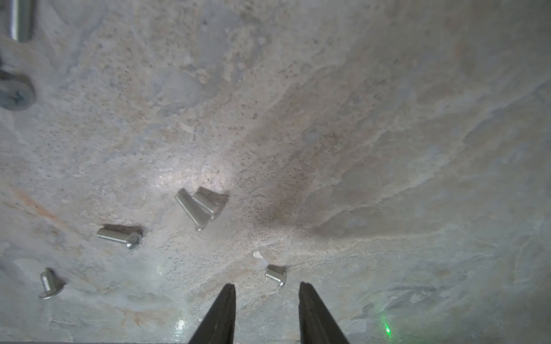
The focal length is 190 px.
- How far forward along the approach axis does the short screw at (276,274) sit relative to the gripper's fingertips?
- Still 1.0 in.
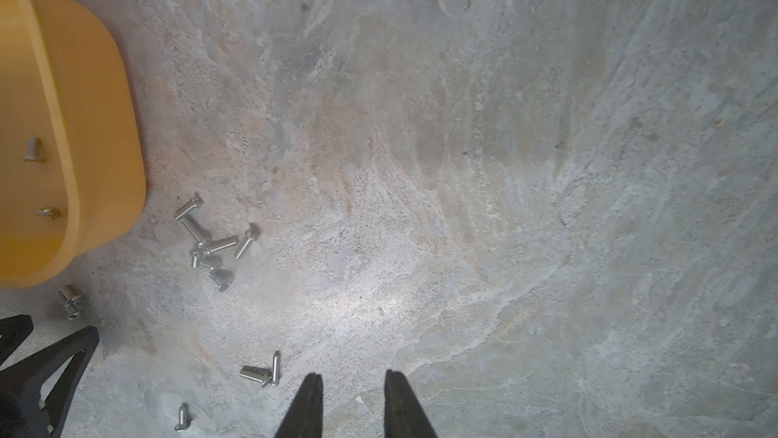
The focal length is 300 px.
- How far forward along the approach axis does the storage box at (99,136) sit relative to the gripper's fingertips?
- Still 4.1 in.
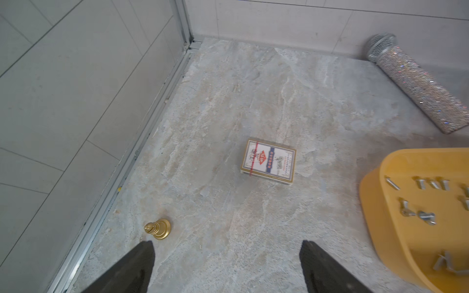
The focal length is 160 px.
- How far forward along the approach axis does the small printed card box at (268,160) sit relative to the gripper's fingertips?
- Still 7.0 in.
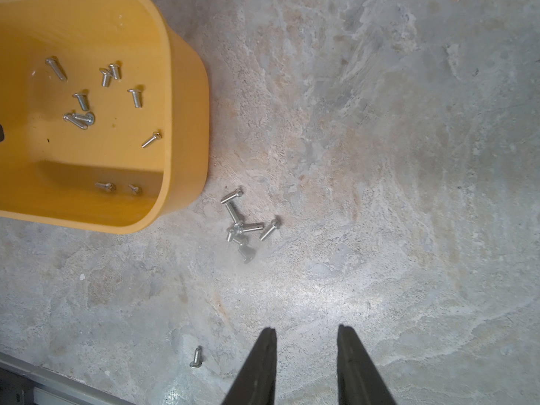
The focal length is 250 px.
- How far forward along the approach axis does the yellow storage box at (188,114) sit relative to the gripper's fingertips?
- Still 5.4 in.
